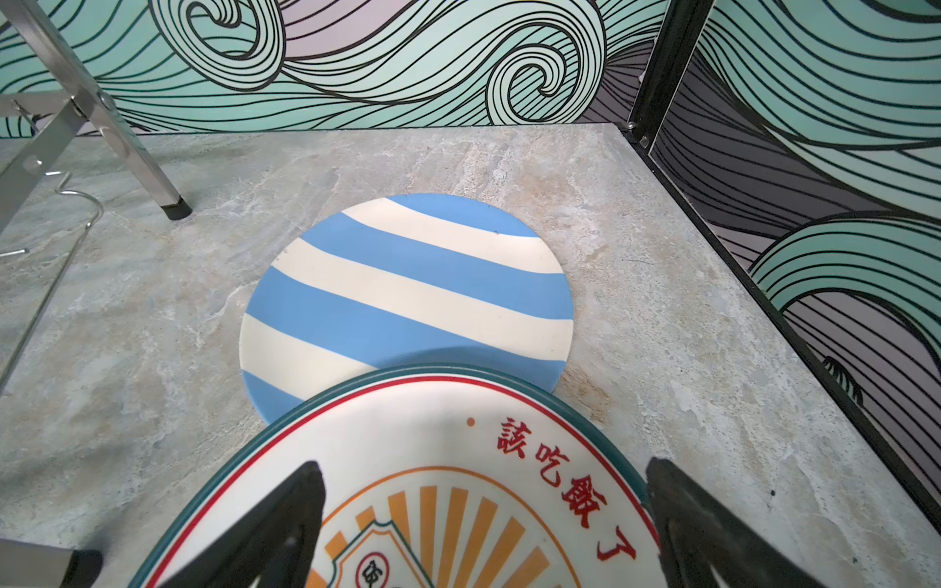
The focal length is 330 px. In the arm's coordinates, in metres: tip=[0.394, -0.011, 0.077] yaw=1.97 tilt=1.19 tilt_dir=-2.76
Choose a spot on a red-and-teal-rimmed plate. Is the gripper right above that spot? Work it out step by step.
Red-and-teal-rimmed plate: at (482, 488)
Going straight down, the gripper lands at: (472, 518)
Offset right in the picture ~ 0.004 m
Offset up in the picture ~ 0.010 m
Picture right, in the arm's axes = (cos(yaw), sin(yaw)) = (cos(1.97), sin(1.97)) = (-0.389, 0.921)
Picture up, in the arm's axes = (-sin(yaw), cos(yaw)) = (-0.921, -0.389)
Move = offset right * picture right + offset up * picture up = 0.004 * (-0.389, 0.921) + 0.010 * (-0.921, -0.389) = (-0.011, 0.000) m
New position = tip + move = (0.394, -0.011) + (-0.011, 0.000) = (0.383, -0.011) m
Distance to move = sqrt((-0.011)**2 + 0.000**2) = 0.011 m
Lined up (within 0.02 m)? 0.011 < 0.02, so yes
